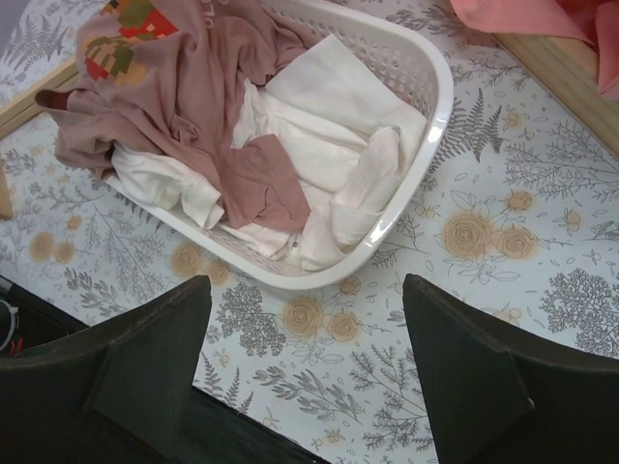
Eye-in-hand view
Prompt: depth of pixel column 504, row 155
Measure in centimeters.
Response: 35.3 centimeters

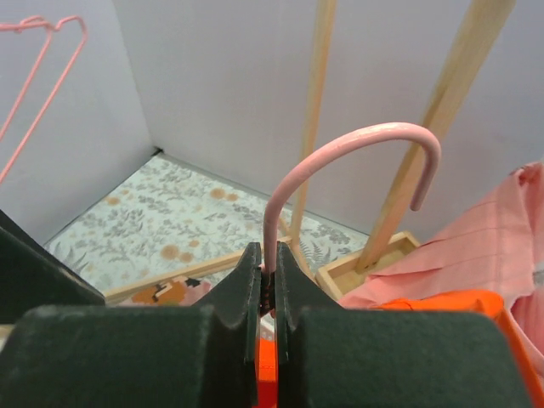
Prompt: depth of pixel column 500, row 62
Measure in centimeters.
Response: 47.9 centimeters

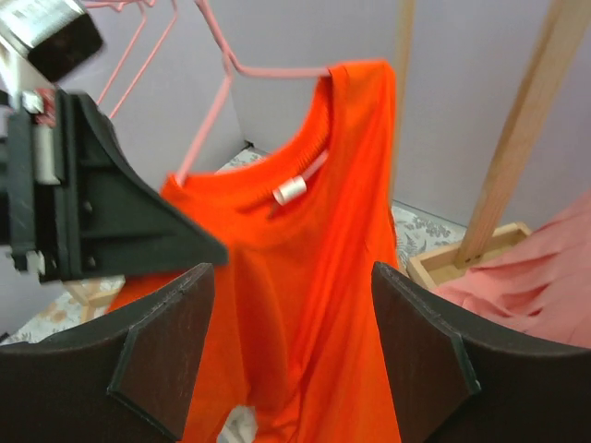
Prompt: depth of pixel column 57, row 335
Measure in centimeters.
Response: 7.4 centimeters

